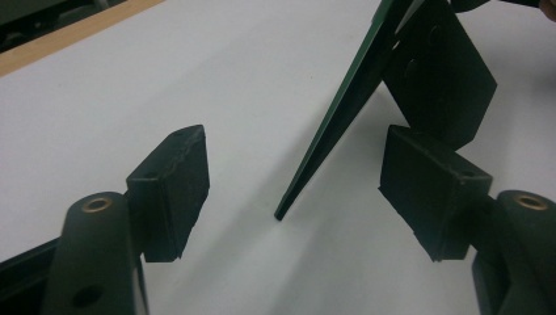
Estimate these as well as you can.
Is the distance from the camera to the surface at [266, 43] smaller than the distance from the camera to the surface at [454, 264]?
Nope.
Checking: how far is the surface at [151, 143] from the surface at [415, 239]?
0.193 meters.
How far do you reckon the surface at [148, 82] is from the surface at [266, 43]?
0.130 meters.
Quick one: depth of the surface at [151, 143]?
0.216 meters.
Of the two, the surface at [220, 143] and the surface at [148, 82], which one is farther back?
The surface at [148, 82].
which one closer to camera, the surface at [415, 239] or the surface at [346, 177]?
The surface at [415, 239].
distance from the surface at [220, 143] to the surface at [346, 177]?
0.096 meters.
